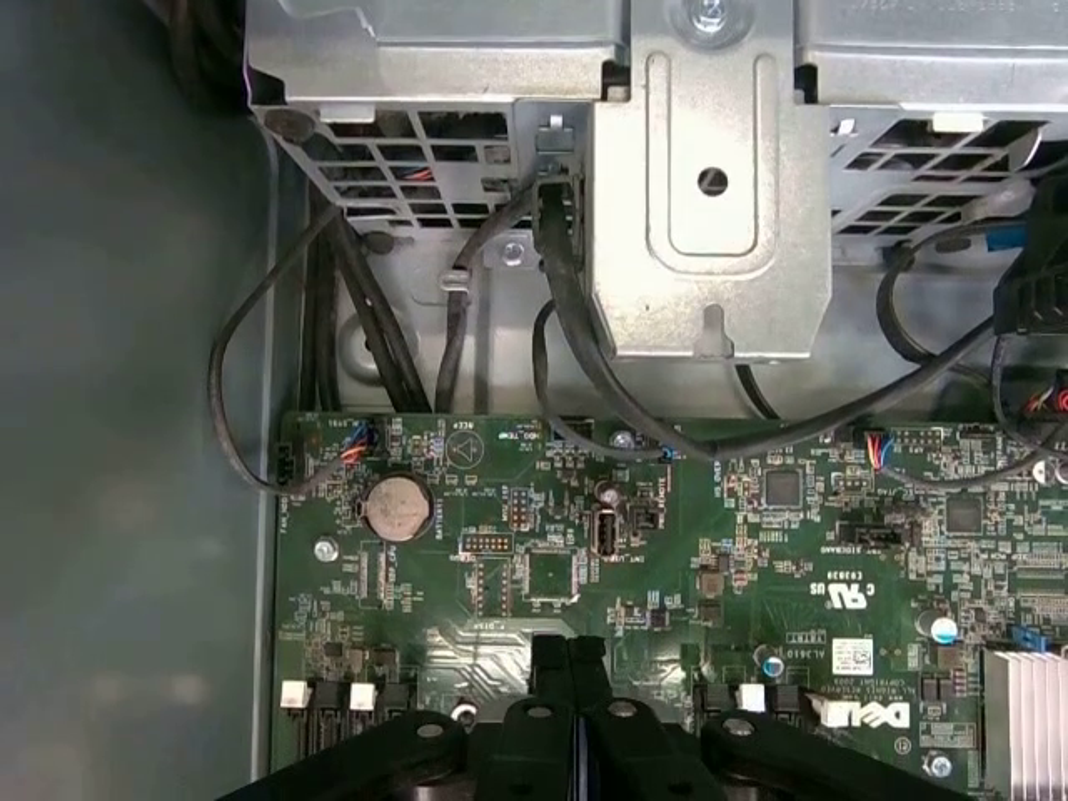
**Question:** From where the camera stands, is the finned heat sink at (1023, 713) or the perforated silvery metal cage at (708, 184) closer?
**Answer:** The perforated silvery metal cage

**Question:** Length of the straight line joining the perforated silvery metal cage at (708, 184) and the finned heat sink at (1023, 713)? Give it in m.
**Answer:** 0.189 m

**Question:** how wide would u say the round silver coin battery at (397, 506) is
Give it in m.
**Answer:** 0.021 m

